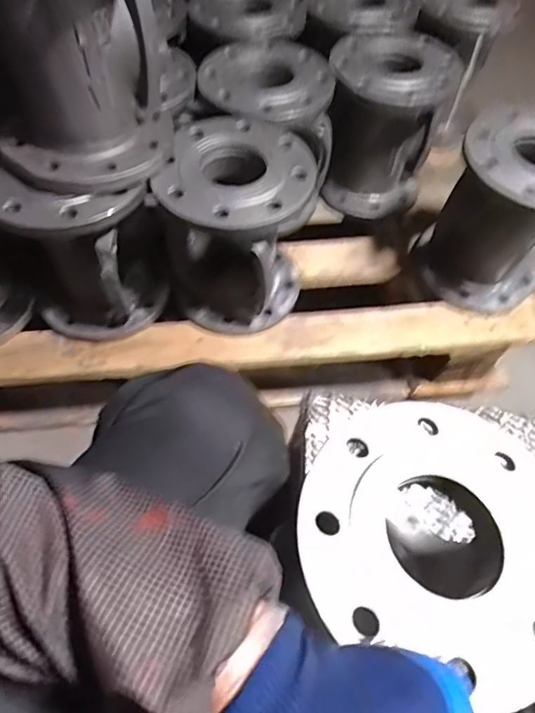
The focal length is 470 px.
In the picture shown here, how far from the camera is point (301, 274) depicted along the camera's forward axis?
74.7 cm

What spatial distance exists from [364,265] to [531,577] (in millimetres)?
546

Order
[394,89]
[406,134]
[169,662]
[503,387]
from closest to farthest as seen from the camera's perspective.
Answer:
[169,662] < [394,89] < [406,134] < [503,387]

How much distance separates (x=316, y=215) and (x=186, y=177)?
32.5 cm

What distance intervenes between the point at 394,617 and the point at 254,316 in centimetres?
46.1

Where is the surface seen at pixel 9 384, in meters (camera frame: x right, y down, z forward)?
(-0.356, 0.038, 0.647)

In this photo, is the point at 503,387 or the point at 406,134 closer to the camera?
the point at 406,134

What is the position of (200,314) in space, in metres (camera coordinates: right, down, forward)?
(-0.099, -0.063, 0.693)

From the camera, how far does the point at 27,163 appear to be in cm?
53.0

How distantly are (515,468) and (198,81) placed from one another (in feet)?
2.06

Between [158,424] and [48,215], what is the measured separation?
30.8 cm

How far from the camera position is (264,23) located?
0.70 metres

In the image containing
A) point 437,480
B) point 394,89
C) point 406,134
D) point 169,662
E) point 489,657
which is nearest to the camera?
point 169,662

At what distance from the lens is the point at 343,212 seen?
818 millimetres

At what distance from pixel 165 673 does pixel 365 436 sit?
205 mm

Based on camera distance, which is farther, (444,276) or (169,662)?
(444,276)

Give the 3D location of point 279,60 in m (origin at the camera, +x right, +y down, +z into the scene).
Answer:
(0.018, -0.451, 0.713)

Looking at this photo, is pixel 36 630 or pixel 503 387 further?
pixel 503 387

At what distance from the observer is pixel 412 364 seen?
0.73 metres

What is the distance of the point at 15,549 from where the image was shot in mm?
239

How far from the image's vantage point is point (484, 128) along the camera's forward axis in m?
0.59

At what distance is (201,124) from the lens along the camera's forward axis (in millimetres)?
578

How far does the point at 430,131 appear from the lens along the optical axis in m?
0.75
